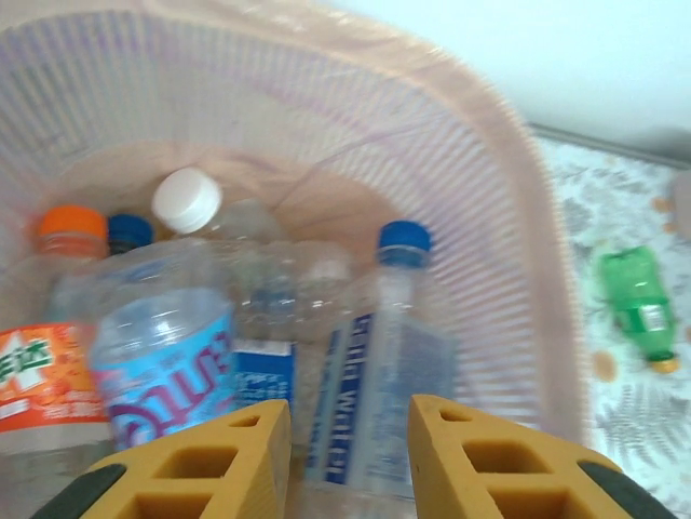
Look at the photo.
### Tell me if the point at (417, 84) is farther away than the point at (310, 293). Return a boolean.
False

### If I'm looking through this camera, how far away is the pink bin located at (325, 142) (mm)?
244 millimeters

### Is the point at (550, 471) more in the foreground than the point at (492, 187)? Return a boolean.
True

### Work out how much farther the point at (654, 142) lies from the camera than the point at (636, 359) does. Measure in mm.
170 millimeters

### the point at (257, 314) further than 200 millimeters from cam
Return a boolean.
True

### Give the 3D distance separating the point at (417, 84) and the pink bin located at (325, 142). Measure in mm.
65 millimeters

